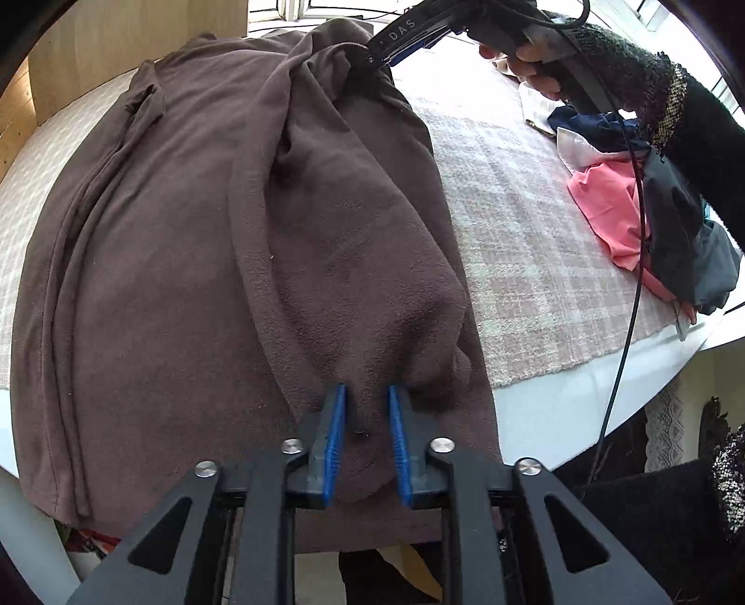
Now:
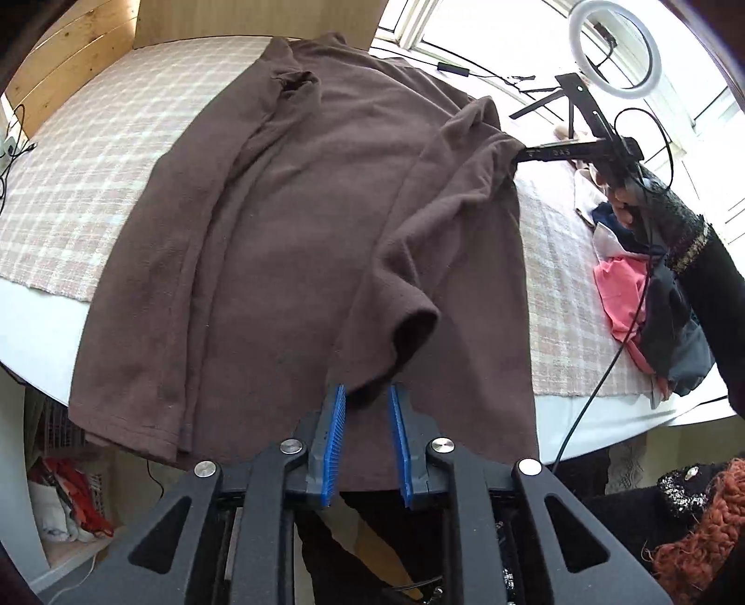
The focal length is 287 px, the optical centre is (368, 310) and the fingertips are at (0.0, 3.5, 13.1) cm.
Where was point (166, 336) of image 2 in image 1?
[43, 409]
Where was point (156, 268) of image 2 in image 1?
[29, 347]
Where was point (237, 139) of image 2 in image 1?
[80, 187]
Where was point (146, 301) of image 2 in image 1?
[28, 379]
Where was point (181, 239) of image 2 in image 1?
[38, 314]
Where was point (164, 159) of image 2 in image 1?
[33, 235]
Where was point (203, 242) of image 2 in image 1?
[53, 310]
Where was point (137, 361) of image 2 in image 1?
[35, 436]
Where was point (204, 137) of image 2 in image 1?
[55, 198]
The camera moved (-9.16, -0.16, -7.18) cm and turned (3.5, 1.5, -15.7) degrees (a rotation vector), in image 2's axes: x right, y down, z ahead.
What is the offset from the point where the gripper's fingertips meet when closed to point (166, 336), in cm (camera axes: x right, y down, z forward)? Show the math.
Match in image 1: (43, 409)
Lens distortion: too large to triangulate
Depth by eye: about 15.3 cm
Right of the camera: about -13.2 cm
Down from the camera: about 1.7 cm
Offset = (right, down, depth) - fingertips = (-13.2, 1.7, 15.3) - (0.0, 3.5, 13.1) = (-13.2, -1.8, 2.2) cm
Between the fingers? no
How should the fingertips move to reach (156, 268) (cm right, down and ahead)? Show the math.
Match in image 1: (29, 347)
Lens distortion: too large to triangulate
Depth by eye: about 16.0 cm
Right of the camera: about -14.9 cm
Down from the camera: about -3.0 cm
Offset = (right, down, depth) - fingertips = (-14.9, -3.0, 16.0) - (0.0, 3.5, 13.1) = (-14.9, -6.5, 2.9) cm
Between the fingers? no
